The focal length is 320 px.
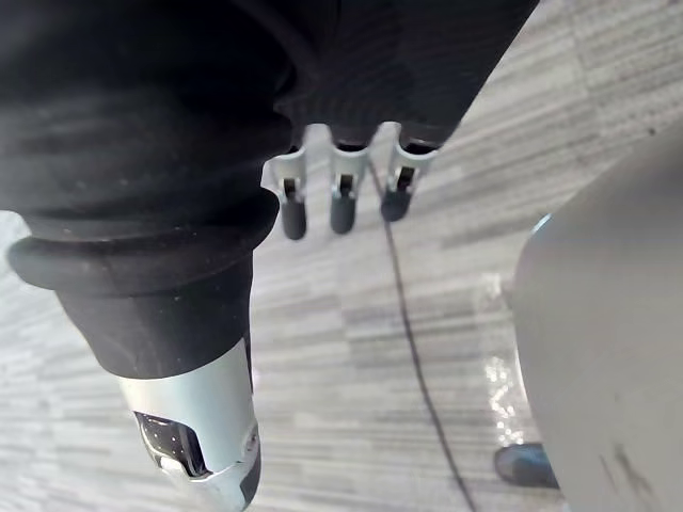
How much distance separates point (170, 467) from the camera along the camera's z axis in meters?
0.077

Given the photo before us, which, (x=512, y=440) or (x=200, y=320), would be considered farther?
(x=512, y=440)

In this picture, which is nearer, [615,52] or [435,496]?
[615,52]

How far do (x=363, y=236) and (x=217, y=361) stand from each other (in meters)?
0.620

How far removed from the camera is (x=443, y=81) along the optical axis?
0.086m

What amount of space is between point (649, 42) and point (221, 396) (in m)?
0.714

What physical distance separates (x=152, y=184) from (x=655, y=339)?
0.143 meters

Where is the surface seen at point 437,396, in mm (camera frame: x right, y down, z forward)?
(203, 247, 611)

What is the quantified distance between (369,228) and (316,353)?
0.310 meters

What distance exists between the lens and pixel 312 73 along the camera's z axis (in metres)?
0.069

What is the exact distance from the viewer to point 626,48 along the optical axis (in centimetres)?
46.5

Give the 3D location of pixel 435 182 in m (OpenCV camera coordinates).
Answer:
(0.197, -0.156, 0.601)

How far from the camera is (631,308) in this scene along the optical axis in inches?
4.26

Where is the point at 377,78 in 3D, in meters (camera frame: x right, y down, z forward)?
(0.012, -0.047, 0.081)

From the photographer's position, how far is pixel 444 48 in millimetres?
75

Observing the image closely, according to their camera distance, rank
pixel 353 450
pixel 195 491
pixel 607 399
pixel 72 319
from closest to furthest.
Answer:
pixel 72 319 < pixel 195 491 < pixel 607 399 < pixel 353 450

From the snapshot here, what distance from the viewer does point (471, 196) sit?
22.49 inches

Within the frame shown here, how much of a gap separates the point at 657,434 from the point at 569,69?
605mm

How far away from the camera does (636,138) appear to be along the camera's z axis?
0.463m

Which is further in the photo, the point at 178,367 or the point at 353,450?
the point at 353,450

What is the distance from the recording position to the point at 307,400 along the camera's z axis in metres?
0.755

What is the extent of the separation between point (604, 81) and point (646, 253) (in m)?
0.556

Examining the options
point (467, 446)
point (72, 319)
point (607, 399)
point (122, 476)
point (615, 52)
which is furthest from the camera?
point (122, 476)
